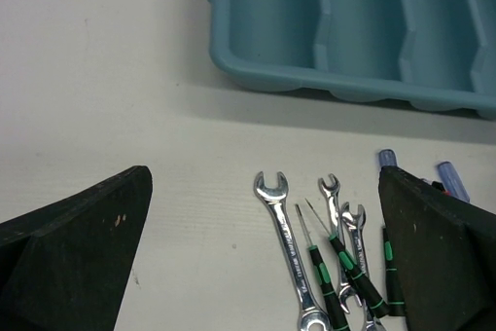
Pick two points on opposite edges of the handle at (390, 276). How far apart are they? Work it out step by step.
True span ≈ 8.7 cm
Endpoints: (382, 234), (398, 315)
Span in the image = √((398 - 382)² + (315 - 234)²) = 83 px
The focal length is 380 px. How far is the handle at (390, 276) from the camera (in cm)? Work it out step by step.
Distance from the camera = focal length × true span / span in the image = 380 × 8.7 / 83 = 39.8 cm
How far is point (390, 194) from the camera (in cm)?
13.5
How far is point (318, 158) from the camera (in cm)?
45.2
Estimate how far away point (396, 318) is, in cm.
41.4
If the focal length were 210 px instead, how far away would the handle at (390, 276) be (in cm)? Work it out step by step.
Distance from the camera = focal length × true span / span in the image = 210 × 8.7 / 83 = 22.0 cm
